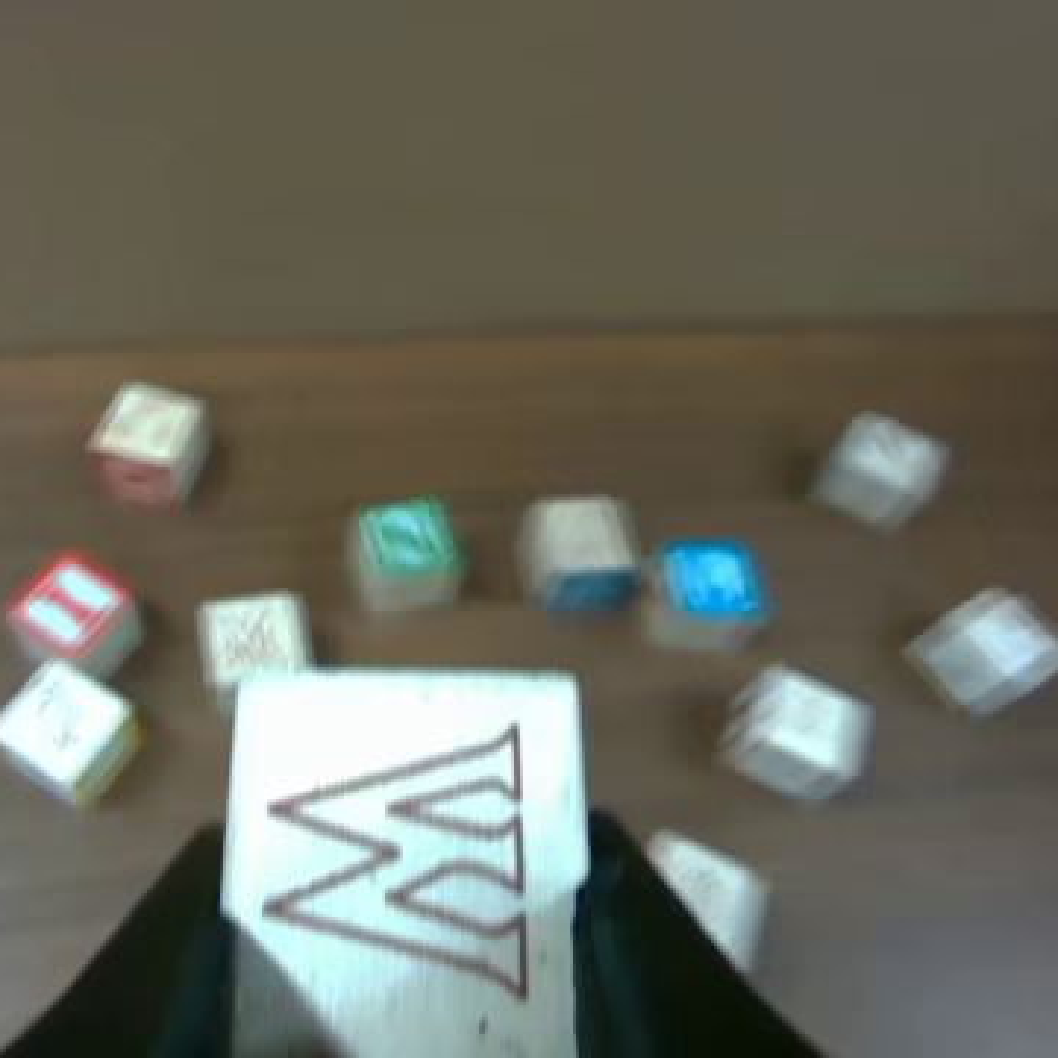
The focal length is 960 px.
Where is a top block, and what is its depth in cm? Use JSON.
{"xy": [148, 445], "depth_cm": 35.4}
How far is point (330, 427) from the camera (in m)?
0.406
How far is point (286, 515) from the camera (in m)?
0.380
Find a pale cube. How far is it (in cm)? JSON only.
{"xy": [988, 650], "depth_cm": 35.0}
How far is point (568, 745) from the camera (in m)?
0.090
